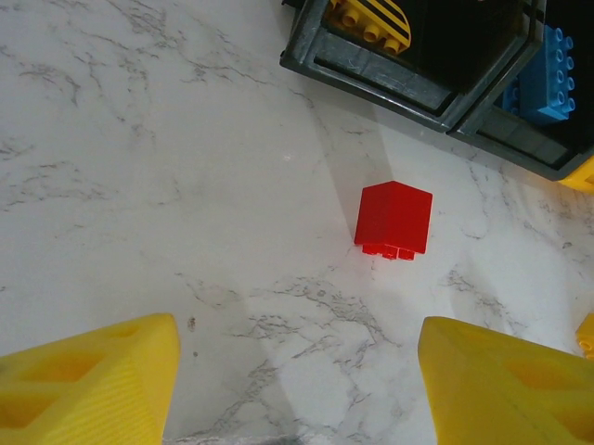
Find the distance between the tabletop near (139, 139) and the camera. Report lengths in inches. Approx. 7.4 in.
distance the small red plastic brick near (393, 218) and pixel (375, 429)
Report lengths in inches. Approx. 5.5 in.
What's the additional depth of pixel (463, 174) compared with pixel (164, 346), in inches? Approx. 7.6 in.
